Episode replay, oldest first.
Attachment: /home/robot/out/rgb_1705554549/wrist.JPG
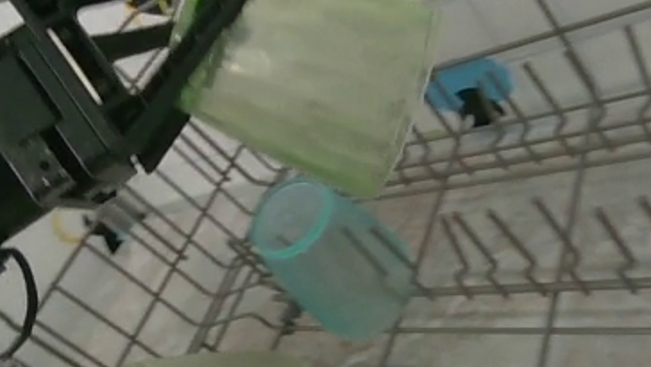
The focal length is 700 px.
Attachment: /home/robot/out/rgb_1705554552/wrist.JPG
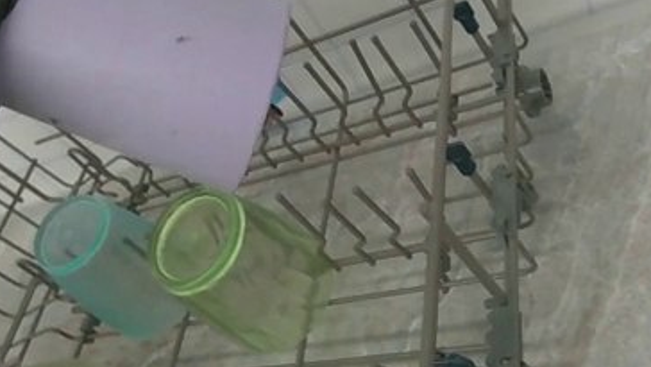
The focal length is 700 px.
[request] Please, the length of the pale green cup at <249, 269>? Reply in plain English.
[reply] Physically, the pale green cup at <249, 269> is about 10.7 cm in length.
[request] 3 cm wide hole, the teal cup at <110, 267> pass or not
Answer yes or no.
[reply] no
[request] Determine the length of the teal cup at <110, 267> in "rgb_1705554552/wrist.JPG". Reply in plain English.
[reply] The length of the teal cup at <110, 267> in "rgb_1705554552/wrist.JPG" is about 11.5 cm.
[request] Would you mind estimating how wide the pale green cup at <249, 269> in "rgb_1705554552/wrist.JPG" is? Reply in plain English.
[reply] The pale green cup at <249, 269> in "rgb_1705554552/wrist.JPG" is roughly 7.2 cm across.
